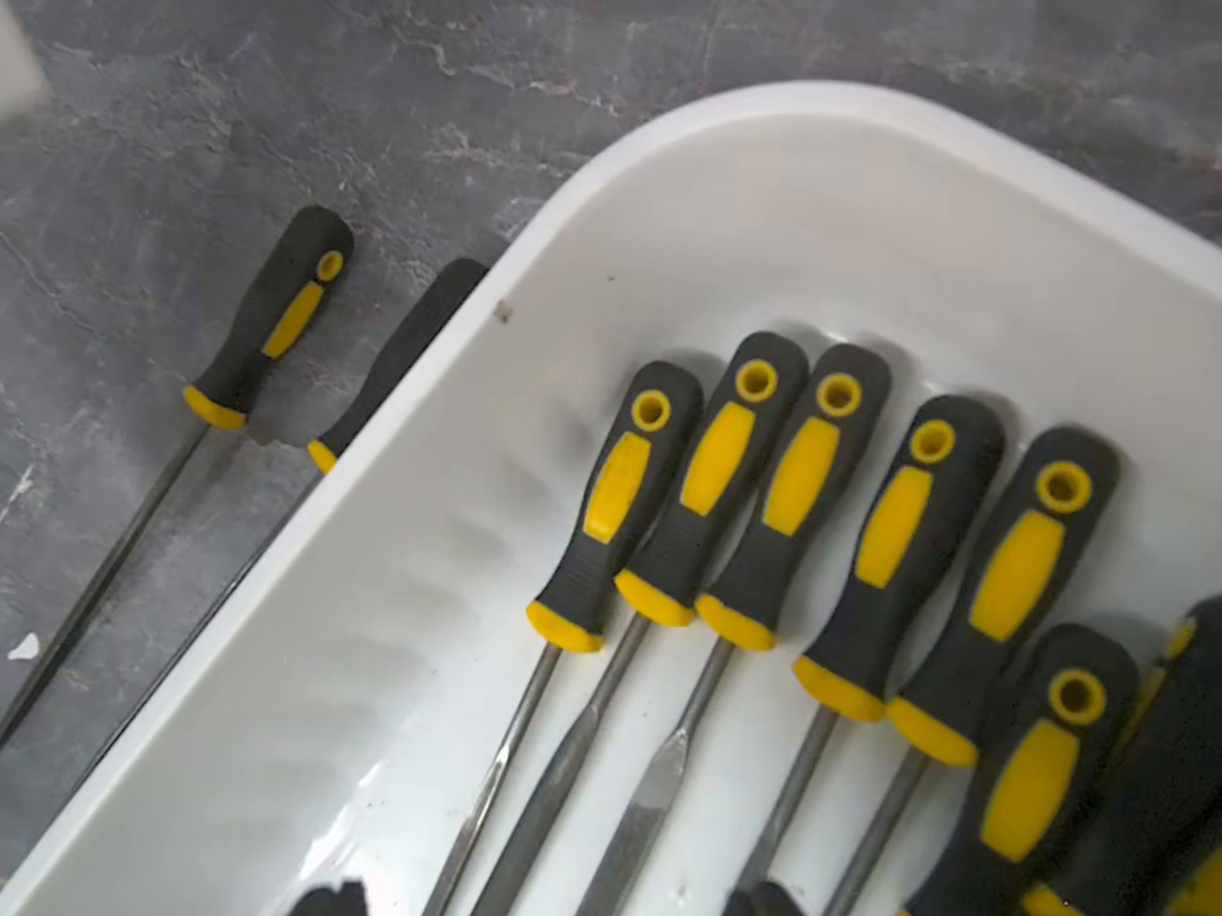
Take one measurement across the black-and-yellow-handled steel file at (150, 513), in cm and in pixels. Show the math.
Actual size ≈ 15.7 cm
Opposite edges: (24, 718), (335, 214)
Size in the image = √((335 - 24)² + (718 - 214)²) = 592 px
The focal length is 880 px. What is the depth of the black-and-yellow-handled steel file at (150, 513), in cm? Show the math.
Depth = focal length · actual size / size in the image = 880 · 15.7 / 592 = 23.3 cm
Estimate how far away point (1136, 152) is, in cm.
18.7
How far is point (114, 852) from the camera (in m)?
0.158
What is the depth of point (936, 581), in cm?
16.8
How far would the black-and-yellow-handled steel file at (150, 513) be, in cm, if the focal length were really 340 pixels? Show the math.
Depth = focal length · actual size / size in the image = 340 · 15.7 / 592 = 9.0 cm
